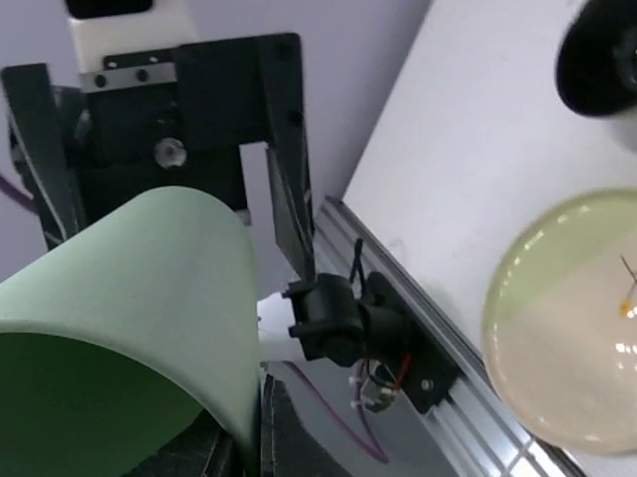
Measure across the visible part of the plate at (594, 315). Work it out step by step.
Actual size: about 21.0 cm
Opposite edges: (595, 193), (595, 452)
Size in pixels = 452 - 193 = 259 px
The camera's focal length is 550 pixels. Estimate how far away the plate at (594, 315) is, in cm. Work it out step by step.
Distance = focal length * actual size / size in pixels = 550 * 21.0 / 259 = 44.6 cm
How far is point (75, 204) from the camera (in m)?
0.231
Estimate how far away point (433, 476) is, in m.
0.574
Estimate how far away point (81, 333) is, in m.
0.094
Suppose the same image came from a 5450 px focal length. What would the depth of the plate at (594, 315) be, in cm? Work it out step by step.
Distance = focal length * actual size / size in pixels = 5450 * 21.0 / 259 = 441.9 cm
